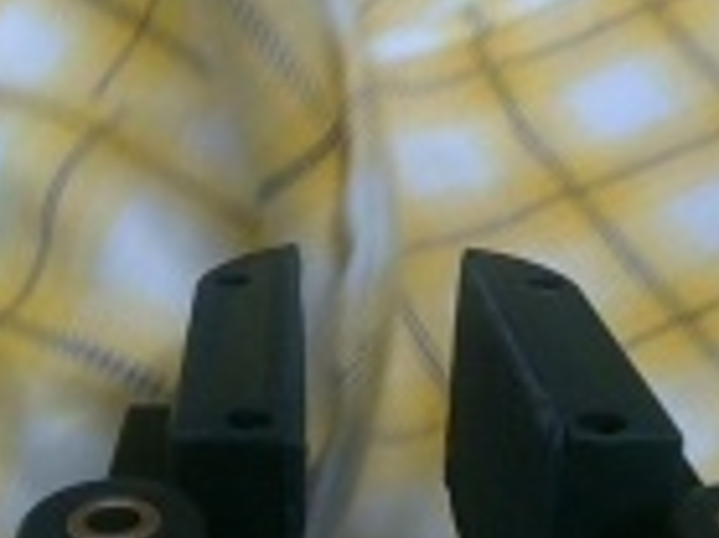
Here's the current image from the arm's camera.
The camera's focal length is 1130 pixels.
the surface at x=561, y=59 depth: 18.6 centimeters.
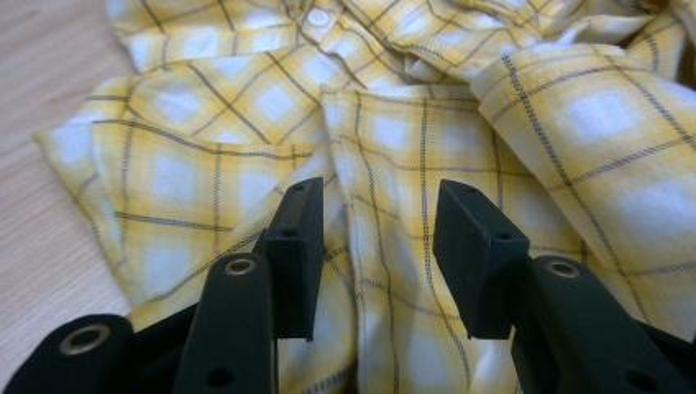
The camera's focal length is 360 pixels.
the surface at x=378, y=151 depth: 13.7 centimeters.
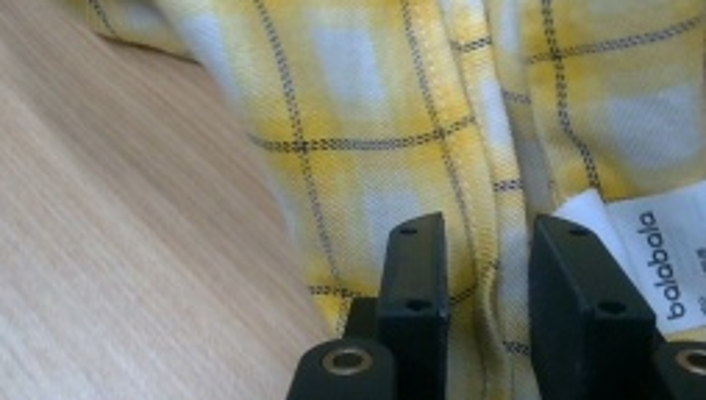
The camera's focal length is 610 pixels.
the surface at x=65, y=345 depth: 12.2 centimeters.
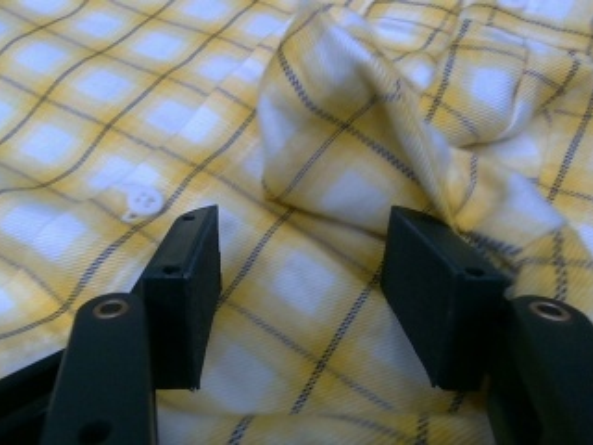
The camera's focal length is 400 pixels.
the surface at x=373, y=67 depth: 8.4 centimeters.
